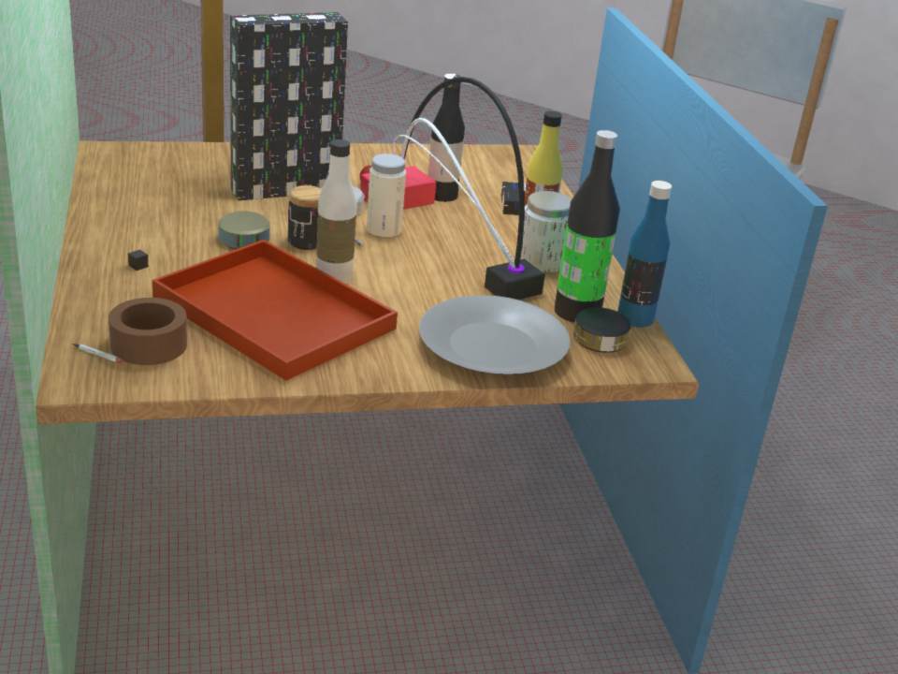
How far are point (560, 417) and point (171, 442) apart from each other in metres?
0.866

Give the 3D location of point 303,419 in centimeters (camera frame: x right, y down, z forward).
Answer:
(-32.0, 18.2, 262.9)

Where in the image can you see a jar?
(545, 229)

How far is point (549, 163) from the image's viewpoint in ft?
6.655

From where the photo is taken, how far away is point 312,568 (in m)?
2.226

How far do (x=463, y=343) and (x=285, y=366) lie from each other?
0.928ft

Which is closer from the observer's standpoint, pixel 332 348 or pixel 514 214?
pixel 332 348

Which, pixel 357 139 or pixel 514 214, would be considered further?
pixel 357 139

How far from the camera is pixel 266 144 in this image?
2.112 metres

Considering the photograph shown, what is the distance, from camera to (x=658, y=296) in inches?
73.55

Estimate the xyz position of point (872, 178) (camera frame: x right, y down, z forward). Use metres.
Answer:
(1.396, -0.523, 3.941)

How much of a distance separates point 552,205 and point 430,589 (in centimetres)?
75.2

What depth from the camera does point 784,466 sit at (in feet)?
8.663

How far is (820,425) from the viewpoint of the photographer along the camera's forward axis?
2.795 metres

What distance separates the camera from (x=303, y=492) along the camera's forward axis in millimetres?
2413

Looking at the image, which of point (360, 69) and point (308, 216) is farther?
point (360, 69)

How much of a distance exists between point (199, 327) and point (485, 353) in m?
0.425

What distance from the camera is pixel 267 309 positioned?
1822 millimetres

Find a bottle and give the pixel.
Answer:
[646, 260]
